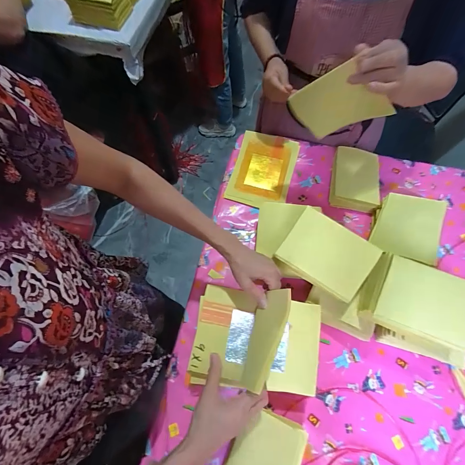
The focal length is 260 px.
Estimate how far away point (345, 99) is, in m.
0.498
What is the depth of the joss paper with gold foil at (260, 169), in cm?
73.3
